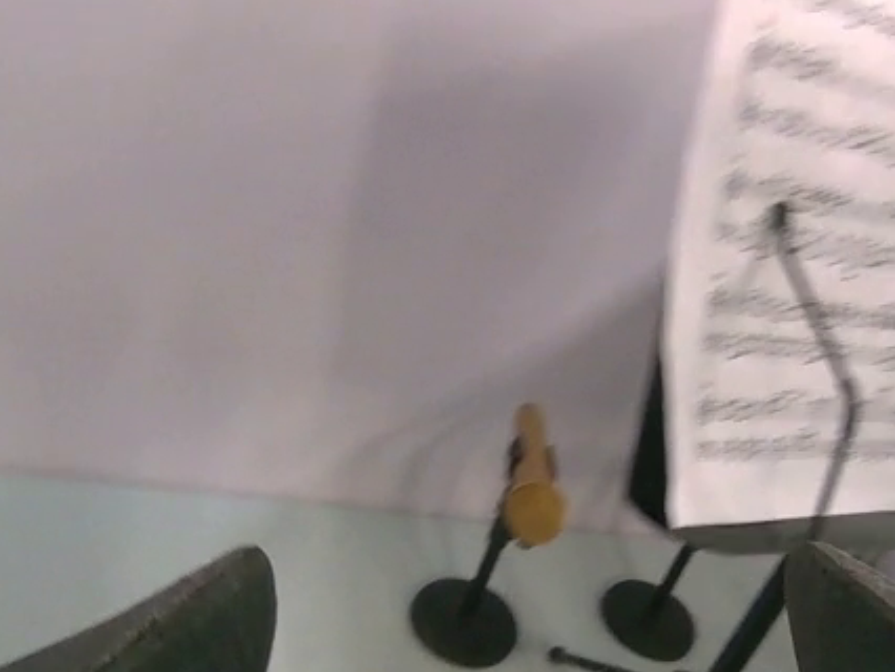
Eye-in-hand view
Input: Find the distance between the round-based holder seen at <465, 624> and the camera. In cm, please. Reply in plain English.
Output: From where the picture was taken, the round-based holder seen at <465, 624> is about 90.9 centimeters away.
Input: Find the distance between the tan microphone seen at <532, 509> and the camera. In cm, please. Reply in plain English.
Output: From where the picture was taken, the tan microphone seen at <532, 509> is about 69.8 centimeters away.
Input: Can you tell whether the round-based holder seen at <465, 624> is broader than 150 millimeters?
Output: Nope
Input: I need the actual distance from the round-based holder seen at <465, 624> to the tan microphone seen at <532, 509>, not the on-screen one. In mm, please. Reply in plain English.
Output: The distance from the round-based holder seen at <465, 624> to the tan microphone seen at <532, 509> is 257 millimeters.
